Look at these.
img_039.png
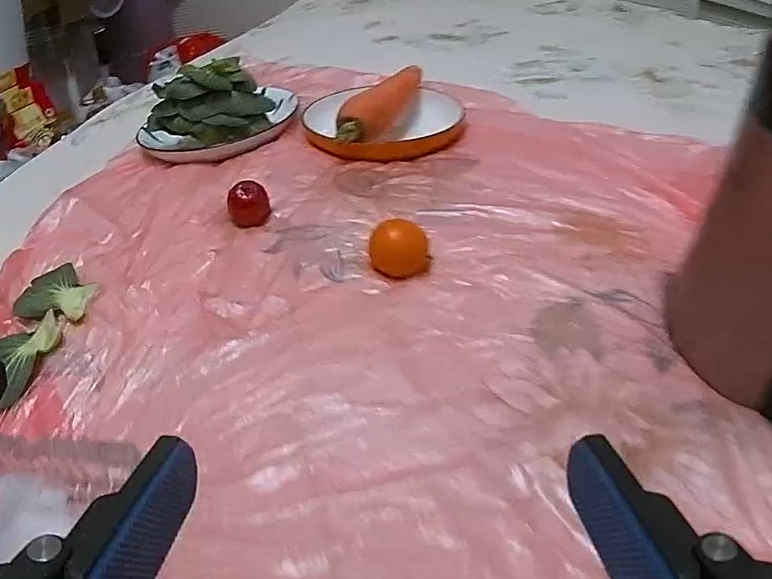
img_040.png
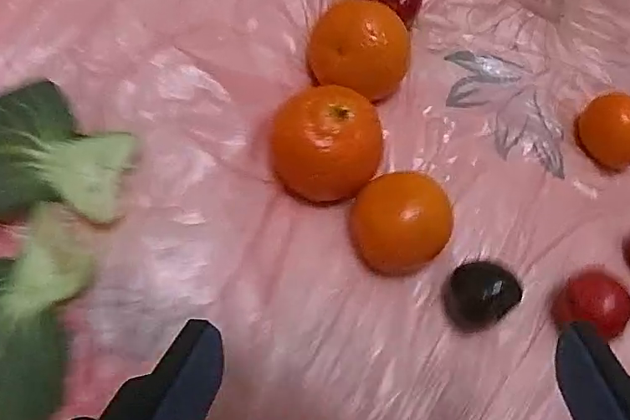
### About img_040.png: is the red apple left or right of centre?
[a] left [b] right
b

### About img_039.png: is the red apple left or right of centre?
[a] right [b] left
b

